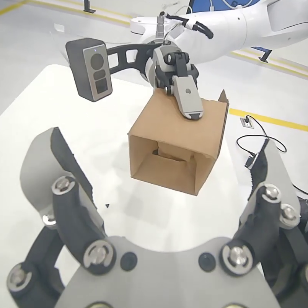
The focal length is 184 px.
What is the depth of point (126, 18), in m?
2.618
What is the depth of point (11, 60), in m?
1.445
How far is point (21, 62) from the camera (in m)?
1.463
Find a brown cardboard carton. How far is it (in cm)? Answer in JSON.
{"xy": [166, 114], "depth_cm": 17.9}
